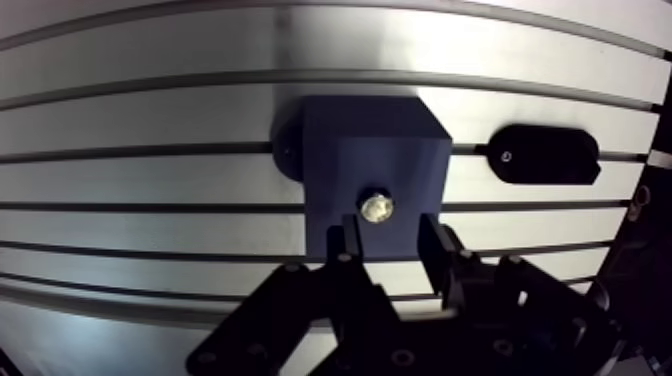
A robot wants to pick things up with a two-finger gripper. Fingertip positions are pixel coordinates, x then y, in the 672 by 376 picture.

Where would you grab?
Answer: [[552, 107], [554, 190]]

